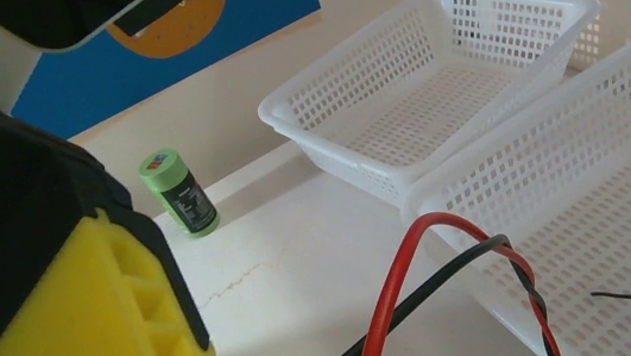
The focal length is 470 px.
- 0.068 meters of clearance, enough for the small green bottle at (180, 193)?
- Yes
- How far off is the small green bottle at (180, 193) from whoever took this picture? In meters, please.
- Estimated at 0.538 meters.
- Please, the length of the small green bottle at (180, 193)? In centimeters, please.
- Approximately 11.2 centimeters.
